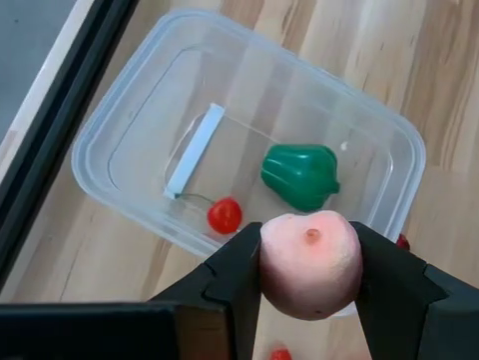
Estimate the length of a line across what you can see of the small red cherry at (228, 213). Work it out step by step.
Real size ~ 2.6 cm
Edges: (213, 229), (238, 204)
Apparent size = sqrt((238 - 213)**2 + (229 - 204)**2) = 35 px
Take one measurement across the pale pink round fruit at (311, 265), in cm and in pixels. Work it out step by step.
Real size ~ 2.9 cm
Edges: (311, 214), (311, 320)
Apparent size = 320 - 214 = 106 px
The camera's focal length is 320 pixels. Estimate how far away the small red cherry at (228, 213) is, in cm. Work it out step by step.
Distance = focal length * real size / apparent size = 320 * 2.6 / 35 = 23.8 cm
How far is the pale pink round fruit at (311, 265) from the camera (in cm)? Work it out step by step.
Distance = focal length * real size / apparent size = 320 * 2.9 / 106 = 8.8 cm
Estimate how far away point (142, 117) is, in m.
0.250
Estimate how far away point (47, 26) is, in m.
1.102
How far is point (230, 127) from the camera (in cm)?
26.0
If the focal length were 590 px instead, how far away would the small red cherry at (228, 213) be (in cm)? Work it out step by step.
Distance = focal length * real size / apparent size = 590 * 2.6 / 35 = 43.8 cm
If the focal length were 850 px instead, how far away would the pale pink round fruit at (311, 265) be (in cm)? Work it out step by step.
Distance = focal length * real size / apparent size = 850 * 2.9 / 106 = 23.3 cm
